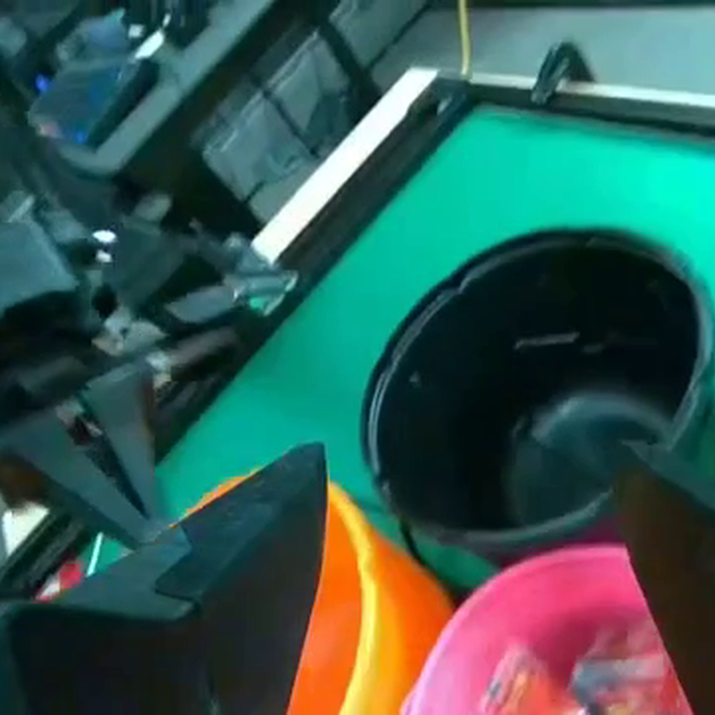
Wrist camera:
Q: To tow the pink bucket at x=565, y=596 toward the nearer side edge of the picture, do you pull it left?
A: no
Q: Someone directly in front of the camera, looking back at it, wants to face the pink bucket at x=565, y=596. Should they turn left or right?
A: left
